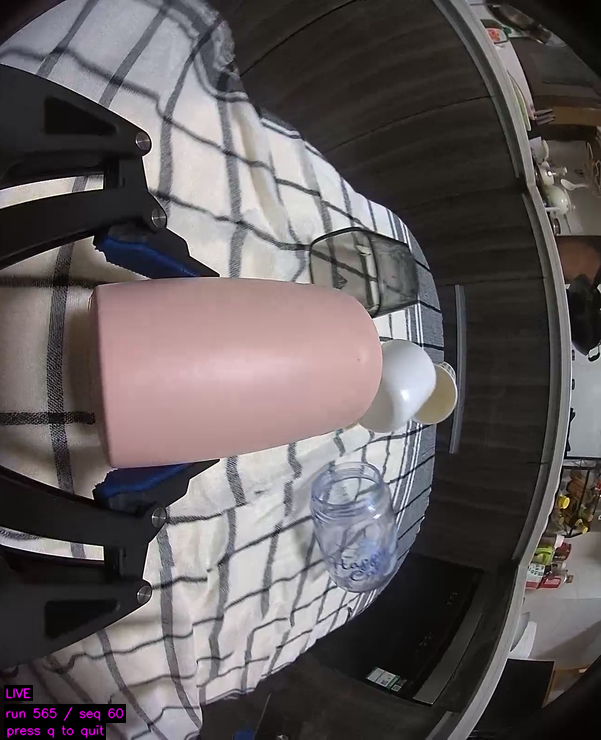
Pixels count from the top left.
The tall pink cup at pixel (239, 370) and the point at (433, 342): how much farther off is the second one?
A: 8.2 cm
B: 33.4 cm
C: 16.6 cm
B
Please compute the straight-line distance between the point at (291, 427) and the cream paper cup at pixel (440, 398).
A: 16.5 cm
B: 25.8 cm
B
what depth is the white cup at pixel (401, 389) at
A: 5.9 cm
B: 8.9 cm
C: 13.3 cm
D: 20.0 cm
D
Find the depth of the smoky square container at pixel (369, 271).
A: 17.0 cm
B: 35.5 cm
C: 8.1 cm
A
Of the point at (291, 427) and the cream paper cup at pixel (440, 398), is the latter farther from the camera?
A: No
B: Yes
B
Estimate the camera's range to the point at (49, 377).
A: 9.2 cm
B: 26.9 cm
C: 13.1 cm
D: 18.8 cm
A
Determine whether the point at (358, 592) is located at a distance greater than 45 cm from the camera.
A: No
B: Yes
A
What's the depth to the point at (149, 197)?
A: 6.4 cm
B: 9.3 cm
A
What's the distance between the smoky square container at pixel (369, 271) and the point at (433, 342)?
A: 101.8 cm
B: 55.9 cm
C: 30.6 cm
C
